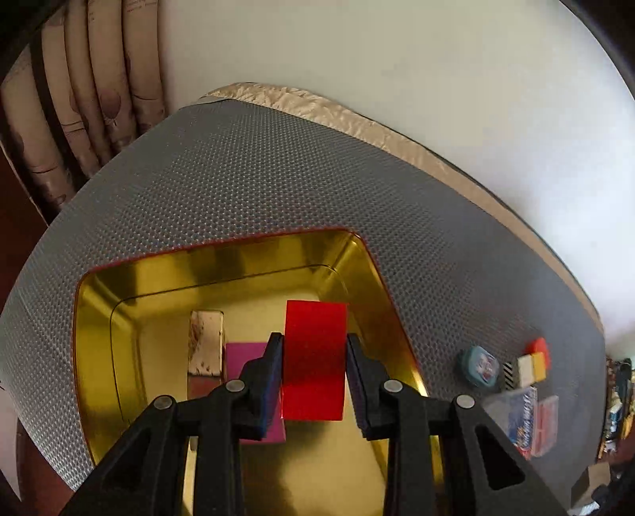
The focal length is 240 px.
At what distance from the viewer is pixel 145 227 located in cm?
18.9

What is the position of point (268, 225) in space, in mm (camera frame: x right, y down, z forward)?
(-42, -44, 226)

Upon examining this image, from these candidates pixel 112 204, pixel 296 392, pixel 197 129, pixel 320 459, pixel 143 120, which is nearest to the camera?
pixel 296 392

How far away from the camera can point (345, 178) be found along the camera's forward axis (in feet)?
0.93

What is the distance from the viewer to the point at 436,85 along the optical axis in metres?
0.28

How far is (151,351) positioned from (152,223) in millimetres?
118

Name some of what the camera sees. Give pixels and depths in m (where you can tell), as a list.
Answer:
- red box [313, 357]: 0.108 m
- gold tin [373, 262]

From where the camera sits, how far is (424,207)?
295mm

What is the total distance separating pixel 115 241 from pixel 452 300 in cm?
35.2

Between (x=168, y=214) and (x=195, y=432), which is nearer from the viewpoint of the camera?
(x=195, y=432)

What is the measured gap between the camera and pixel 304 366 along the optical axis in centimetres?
10.6

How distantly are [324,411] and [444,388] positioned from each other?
0.509 ft

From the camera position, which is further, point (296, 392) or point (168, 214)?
point (168, 214)

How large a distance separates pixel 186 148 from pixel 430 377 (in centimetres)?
37.5

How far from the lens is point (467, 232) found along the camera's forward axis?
0.976 feet

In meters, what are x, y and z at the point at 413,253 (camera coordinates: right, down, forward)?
(0.110, -0.020, 0.253)

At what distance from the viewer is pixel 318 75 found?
0.35m

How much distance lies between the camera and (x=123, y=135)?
15.45 inches
